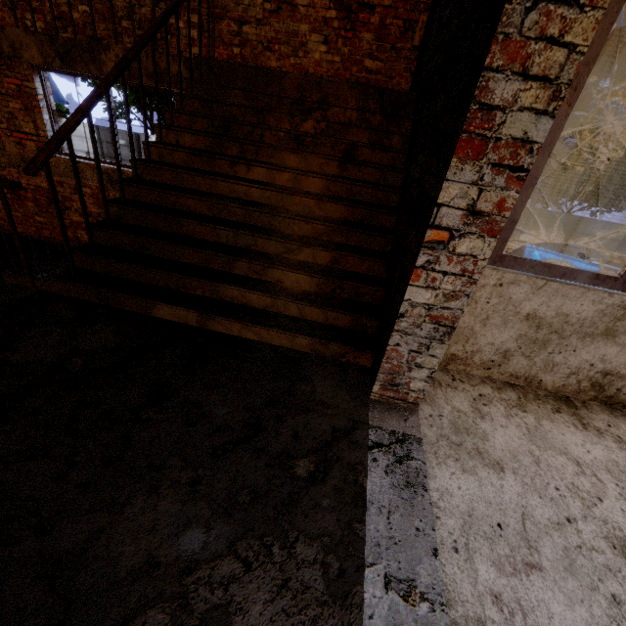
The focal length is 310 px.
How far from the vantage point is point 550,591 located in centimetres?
121

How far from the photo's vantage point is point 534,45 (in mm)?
1049

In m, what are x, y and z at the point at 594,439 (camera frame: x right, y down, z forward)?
(1.75, 0.79, 1.94)

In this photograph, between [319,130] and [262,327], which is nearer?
[262,327]

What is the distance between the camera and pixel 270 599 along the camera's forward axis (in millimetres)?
1061

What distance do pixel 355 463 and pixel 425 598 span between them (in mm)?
542

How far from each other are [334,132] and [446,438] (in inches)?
114

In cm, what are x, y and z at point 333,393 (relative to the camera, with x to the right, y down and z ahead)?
(12, 50, 192)

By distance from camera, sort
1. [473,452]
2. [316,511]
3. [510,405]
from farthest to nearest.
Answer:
[510,405]
[473,452]
[316,511]

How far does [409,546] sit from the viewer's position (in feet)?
4.15

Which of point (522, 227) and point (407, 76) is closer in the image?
point (407, 76)

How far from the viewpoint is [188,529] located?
3.92 feet

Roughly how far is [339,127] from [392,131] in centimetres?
51

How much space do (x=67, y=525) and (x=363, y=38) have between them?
589cm

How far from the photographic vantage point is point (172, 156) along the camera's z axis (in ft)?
9.53

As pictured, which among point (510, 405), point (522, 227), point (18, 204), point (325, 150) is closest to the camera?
point (510, 405)

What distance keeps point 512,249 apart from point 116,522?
5743mm

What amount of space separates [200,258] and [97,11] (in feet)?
17.6

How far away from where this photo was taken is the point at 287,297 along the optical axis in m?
2.26

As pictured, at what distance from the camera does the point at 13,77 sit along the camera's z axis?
215 inches

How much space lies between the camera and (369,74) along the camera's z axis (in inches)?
180

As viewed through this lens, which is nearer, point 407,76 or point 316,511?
point 316,511

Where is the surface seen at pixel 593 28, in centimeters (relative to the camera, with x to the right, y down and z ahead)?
(90, -91, 101)
